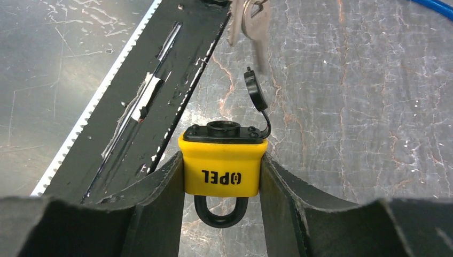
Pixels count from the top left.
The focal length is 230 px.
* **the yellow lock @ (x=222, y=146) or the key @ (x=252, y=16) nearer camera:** the key
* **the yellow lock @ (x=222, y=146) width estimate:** 0.042 m
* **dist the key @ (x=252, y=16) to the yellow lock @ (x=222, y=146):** 0.063 m
